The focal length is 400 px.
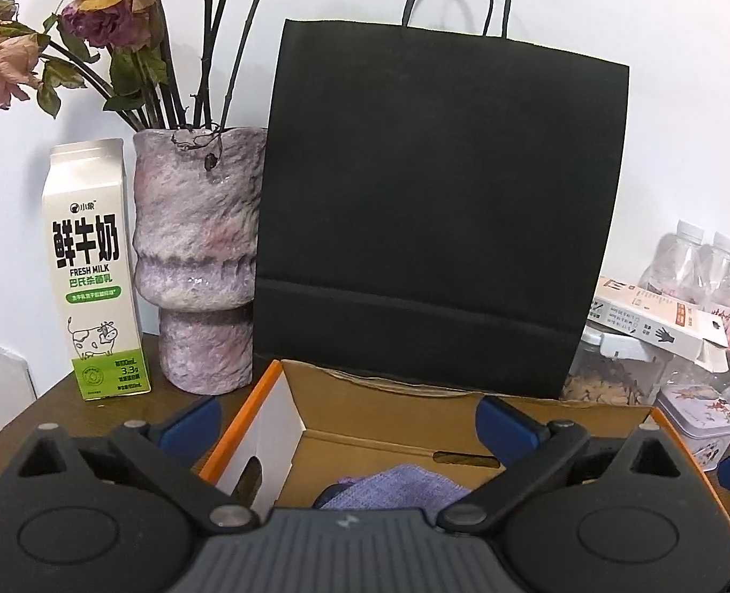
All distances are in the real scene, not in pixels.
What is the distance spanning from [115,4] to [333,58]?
0.501 ft

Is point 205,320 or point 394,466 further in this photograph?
point 205,320

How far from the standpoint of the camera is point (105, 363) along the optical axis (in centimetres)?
30.4

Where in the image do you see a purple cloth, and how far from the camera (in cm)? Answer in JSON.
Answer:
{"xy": [394, 485], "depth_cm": 24.0}

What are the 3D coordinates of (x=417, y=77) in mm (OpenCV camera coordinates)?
(37, -147, 239)

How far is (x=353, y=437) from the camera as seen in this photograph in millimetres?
316

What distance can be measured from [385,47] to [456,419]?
0.916 ft

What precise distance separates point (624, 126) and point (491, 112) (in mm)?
96

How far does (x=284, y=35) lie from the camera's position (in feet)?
0.789

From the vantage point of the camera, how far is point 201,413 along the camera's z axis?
116 millimetres

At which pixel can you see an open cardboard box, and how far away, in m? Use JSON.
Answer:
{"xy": [378, 416], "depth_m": 0.305}

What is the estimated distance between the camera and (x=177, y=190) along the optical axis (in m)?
0.268

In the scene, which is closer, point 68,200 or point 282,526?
point 282,526

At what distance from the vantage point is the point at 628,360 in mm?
284

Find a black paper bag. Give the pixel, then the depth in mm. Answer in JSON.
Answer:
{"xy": [437, 211], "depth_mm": 265}

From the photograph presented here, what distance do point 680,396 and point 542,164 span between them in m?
0.286

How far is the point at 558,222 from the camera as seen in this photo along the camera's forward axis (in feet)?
0.816

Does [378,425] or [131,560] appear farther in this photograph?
[378,425]

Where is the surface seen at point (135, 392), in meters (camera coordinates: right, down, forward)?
(-0.219, 0.092, 0.330)

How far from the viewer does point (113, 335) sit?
30.2 centimetres

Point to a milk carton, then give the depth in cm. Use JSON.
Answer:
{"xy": [92, 270], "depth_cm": 27.5}
